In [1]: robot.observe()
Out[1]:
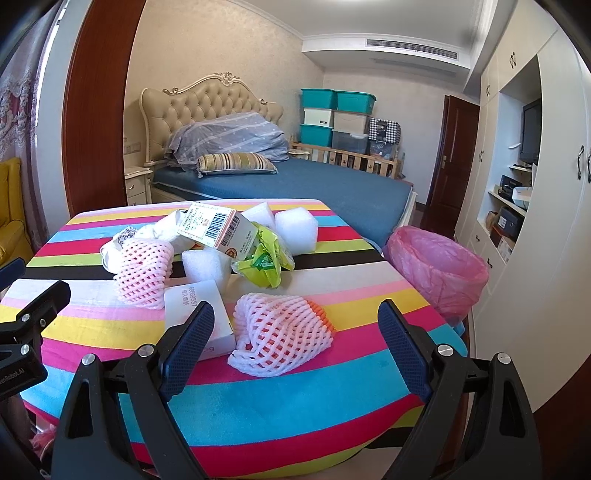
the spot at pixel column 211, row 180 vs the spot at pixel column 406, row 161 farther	The spot at pixel column 406, row 161.
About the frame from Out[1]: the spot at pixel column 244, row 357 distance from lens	0.6 ft.
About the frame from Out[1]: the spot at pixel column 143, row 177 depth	4.8 ft.
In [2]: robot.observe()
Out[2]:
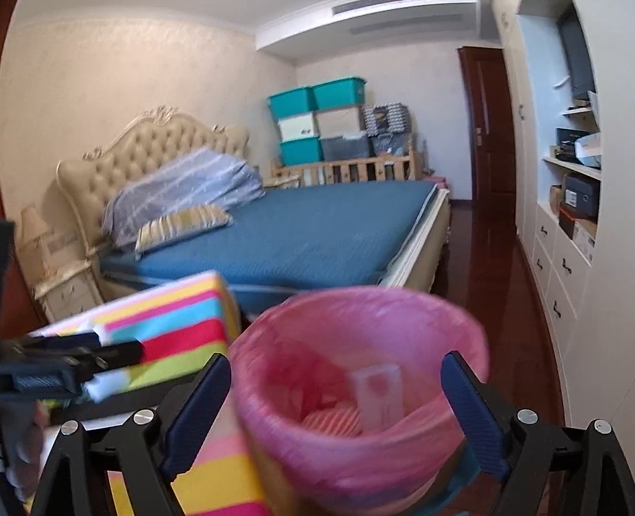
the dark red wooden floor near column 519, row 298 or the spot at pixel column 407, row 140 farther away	The spot at pixel column 407, row 140.
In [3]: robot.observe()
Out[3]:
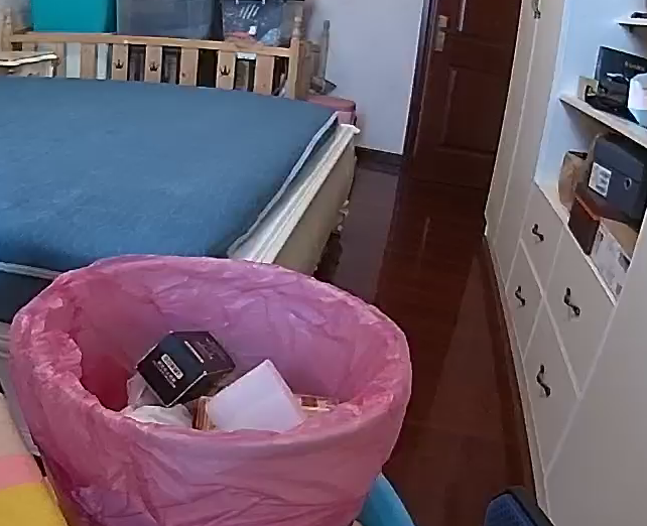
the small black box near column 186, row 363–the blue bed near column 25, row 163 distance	3.1 ft.
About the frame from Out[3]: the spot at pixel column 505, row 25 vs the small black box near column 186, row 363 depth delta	10.2 ft.
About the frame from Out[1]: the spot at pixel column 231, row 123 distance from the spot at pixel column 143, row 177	3.0 ft.
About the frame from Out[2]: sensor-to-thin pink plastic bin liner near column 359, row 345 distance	1.2 ft.
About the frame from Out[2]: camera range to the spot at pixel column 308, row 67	12.5 ft.
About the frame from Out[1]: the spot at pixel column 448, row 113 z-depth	8.8 ft.
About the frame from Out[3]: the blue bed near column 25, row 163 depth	3.8 ft.
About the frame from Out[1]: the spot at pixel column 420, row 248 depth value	1.7 ft.
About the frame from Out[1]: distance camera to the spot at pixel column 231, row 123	6.0 ft.
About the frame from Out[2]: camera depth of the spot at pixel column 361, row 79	9.6 ft.
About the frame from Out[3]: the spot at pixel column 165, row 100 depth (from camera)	6.4 ft.
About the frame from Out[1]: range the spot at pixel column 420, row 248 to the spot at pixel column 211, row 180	4.2 ft.
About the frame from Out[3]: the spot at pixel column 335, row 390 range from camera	1.5 ft.
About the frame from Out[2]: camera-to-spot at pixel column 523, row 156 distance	5.8 ft.
